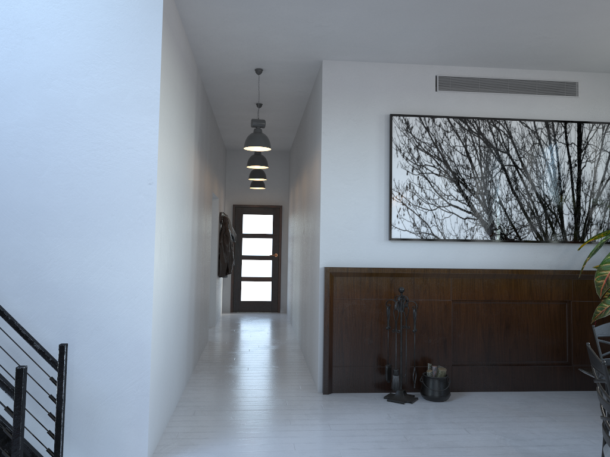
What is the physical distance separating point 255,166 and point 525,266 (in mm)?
3631

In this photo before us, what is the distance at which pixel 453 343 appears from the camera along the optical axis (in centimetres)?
530

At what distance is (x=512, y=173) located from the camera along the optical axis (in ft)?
17.8

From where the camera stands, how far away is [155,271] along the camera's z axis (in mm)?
3550

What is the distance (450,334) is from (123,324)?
10.6 feet

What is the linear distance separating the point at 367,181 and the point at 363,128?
540mm

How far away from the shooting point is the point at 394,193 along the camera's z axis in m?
5.30

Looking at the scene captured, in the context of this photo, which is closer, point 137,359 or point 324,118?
point 137,359

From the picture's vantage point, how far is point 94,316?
136 inches

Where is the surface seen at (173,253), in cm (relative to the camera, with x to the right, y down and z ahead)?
(-107, 37, 428)

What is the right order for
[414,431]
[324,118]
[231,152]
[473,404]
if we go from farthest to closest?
[231,152] > [324,118] > [473,404] > [414,431]

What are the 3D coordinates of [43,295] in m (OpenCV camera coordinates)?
(-1.70, 0.57, 3.43)

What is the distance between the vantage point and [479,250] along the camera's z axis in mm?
5373

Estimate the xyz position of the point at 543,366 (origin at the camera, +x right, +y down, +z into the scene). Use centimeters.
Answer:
(241, 161, 532)

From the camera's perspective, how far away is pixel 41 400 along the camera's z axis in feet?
11.1

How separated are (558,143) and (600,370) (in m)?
3.47

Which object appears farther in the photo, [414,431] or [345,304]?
[345,304]

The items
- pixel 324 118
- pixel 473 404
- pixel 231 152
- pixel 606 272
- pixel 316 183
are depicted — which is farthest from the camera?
pixel 231 152

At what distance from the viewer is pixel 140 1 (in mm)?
3606

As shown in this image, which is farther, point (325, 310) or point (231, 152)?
point (231, 152)

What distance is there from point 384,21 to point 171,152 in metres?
2.05

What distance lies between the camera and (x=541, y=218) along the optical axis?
5417 mm

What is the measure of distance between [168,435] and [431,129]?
12.1 ft
